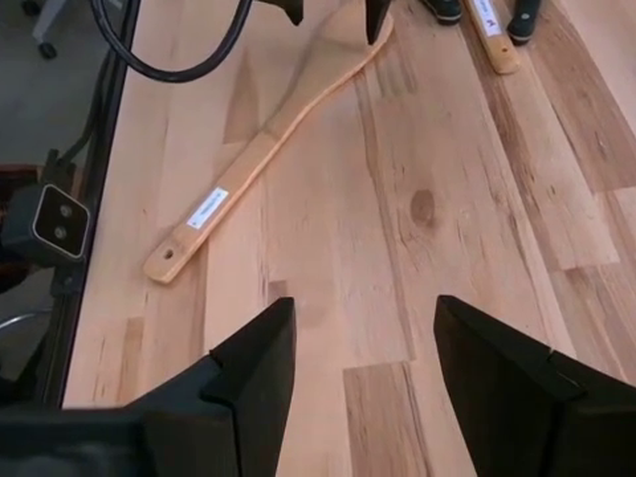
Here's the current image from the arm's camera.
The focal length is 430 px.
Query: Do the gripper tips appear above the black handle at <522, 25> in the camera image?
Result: No.
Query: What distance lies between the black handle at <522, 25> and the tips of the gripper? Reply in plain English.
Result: The separation between the fingertips and the black handle at <522, 25> measures 0.337 m.
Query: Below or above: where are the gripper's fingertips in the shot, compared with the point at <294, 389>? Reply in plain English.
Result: The gripper's fingertips appear above the point at <294, 389> in the shot.
